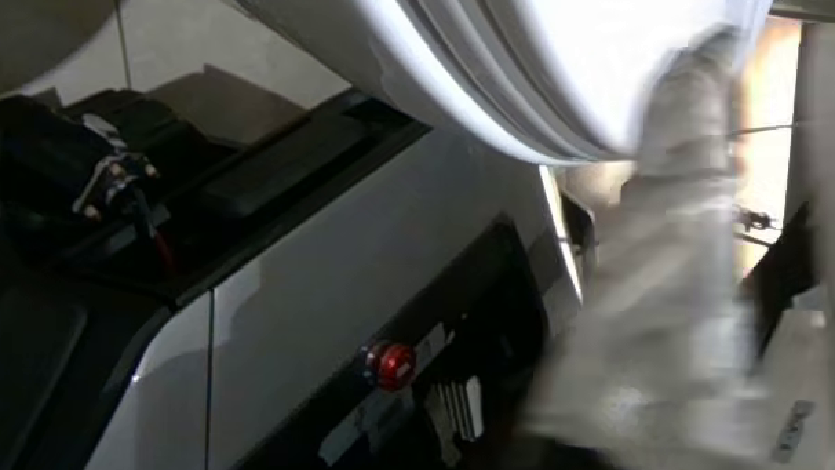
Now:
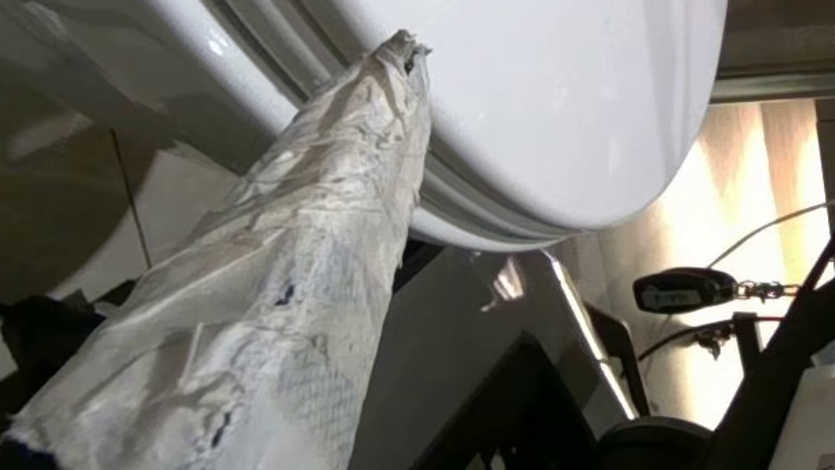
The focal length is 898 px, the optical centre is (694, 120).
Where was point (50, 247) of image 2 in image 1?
[28, 38]
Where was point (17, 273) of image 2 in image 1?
out of view
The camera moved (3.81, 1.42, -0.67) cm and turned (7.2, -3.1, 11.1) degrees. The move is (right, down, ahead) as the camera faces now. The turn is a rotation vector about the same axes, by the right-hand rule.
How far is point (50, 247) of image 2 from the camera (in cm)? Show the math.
Match in image 1: (28, 38)
Lens distortion: too large to triangulate
Depth by eye ≈ 54.3 cm
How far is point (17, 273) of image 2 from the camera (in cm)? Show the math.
Match in image 1: out of view, so can't triangulate
Depth by eye ≈ 52.6 cm
